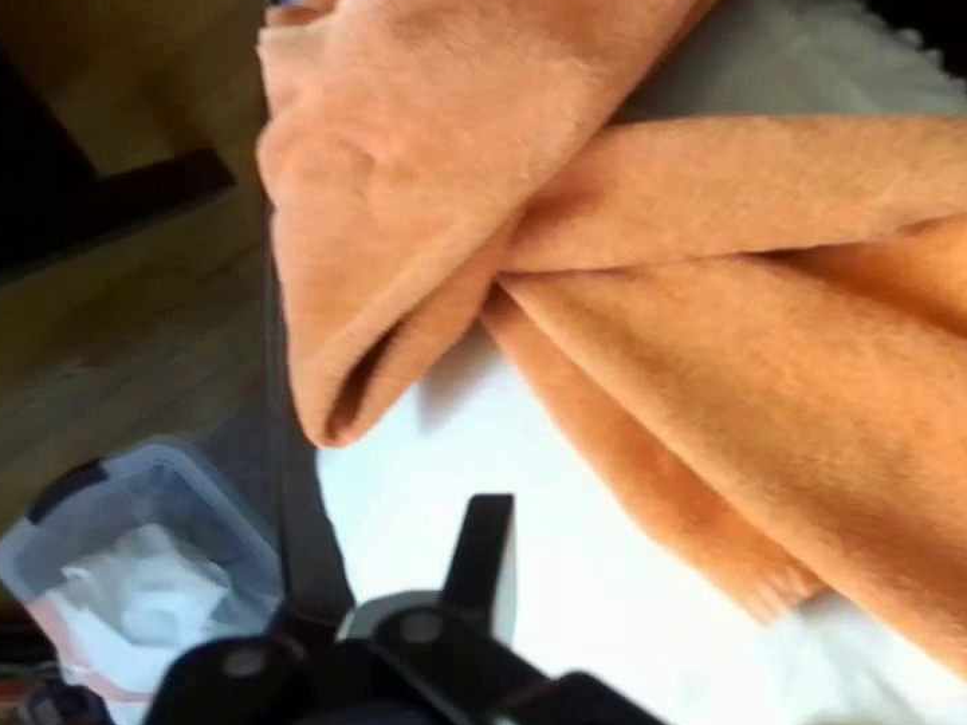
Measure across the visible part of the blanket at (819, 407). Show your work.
Physical size ≈ 18.7 cm
Opposite edges: (739, 603), (938, 117)
Size in the image = √((938 - 739)² + (603 - 117)²) = 525 px
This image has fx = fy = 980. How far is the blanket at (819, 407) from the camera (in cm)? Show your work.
Depth = focal length × physical size / size in the image = 980 × 18.7 / 525 = 34.9 cm
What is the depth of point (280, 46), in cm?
42.9
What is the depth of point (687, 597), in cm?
39.5
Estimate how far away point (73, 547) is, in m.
1.156
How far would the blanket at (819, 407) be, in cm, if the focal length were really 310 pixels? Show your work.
Depth = focal length × physical size / size in the image = 310 × 18.7 / 525 = 11.0 cm
